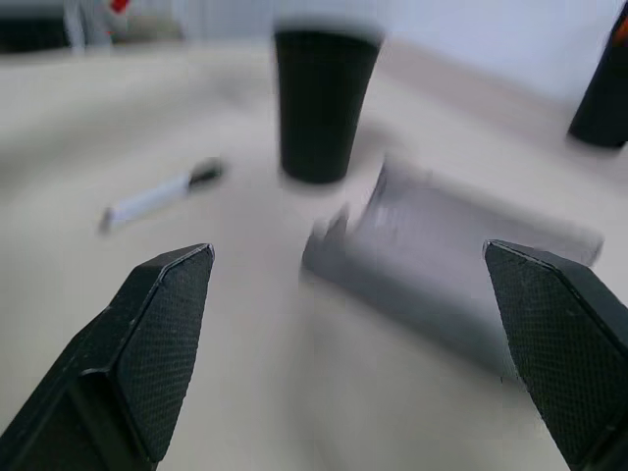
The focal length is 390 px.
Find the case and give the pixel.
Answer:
(445, 285)

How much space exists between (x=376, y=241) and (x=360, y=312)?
6.7cm

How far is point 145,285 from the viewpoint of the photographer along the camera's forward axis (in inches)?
2.72

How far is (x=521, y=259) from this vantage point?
0.08m

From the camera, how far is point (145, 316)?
0.06 metres

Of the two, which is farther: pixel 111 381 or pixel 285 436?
pixel 285 436

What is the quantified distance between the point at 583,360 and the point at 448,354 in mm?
146

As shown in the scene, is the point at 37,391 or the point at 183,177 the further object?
the point at 183,177

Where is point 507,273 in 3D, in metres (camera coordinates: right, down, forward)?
(0.046, 0.009, 0.090)

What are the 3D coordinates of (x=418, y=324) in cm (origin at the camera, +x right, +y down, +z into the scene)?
(6.0, 4.9, 21.3)

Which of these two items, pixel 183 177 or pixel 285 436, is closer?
pixel 285 436

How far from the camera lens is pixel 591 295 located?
0.07m

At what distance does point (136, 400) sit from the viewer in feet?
0.20

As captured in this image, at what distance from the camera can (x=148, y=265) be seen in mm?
76

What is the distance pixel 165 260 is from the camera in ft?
0.26

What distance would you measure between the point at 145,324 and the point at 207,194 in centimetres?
25.7

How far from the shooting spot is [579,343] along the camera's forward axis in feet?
0.21
